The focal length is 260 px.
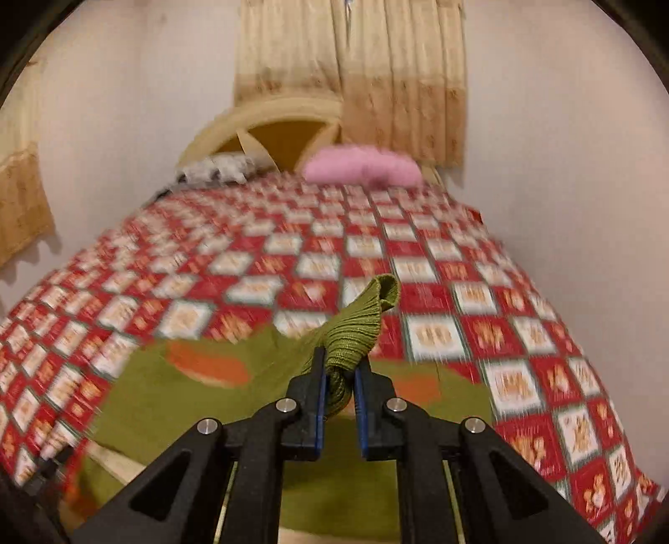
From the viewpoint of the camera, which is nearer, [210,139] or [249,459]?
[249,459]

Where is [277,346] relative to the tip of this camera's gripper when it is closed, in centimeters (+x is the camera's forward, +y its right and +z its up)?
(17.1, -7.4, -3.4)

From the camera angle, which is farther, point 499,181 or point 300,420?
point 499,181

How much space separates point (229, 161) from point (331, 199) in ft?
2.418

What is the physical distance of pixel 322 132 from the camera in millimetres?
1346

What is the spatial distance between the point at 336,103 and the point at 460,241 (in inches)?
47.69

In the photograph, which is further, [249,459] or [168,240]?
[168,240]

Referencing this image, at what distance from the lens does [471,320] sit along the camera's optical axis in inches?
13.81

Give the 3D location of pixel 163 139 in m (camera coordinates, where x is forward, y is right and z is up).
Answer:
(1.382, -1.322, 1.129)

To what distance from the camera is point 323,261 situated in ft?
1.654

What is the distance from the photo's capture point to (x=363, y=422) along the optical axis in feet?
0.226

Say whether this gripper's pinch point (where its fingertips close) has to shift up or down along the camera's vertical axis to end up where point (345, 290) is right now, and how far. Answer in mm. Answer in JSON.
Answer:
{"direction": "up", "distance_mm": 34}

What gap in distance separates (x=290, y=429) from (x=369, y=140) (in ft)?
5.176

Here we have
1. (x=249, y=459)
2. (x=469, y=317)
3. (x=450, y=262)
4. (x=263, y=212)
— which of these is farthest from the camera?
(x=263, y=212)

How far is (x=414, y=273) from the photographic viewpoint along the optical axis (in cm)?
46.4

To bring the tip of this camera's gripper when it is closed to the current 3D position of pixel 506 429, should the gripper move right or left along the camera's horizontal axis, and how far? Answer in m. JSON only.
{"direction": "right", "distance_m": 0.179}

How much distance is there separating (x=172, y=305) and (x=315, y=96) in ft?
4.799

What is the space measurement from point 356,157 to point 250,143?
31.79 inches

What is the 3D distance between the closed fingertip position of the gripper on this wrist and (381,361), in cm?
18.0

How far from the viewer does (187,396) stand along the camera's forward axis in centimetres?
22.9

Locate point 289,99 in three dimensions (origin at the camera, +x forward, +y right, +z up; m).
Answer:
(1.241, -0.286, 1.146)

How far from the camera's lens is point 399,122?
1.259 meters

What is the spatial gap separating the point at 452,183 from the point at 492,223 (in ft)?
1.441

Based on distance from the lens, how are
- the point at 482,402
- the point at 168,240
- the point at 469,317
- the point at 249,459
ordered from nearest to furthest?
the point at 249,459 → the point at 482,402 → the point at 469,317 → the point at 168,240

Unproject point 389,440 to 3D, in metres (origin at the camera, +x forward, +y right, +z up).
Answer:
(0.061, 0.014, -0.042)

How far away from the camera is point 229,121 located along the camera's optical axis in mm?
1317

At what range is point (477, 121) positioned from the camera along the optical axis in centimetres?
124.2
